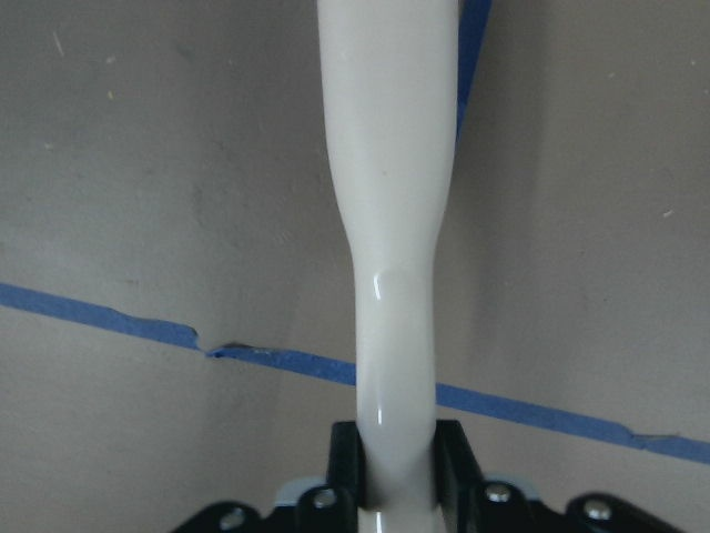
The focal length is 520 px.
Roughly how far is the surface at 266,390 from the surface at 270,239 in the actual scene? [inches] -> approx. 2.6 inches
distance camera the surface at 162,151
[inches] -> approx. 8.1 inches
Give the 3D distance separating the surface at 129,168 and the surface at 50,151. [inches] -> approx. 1.3 inches
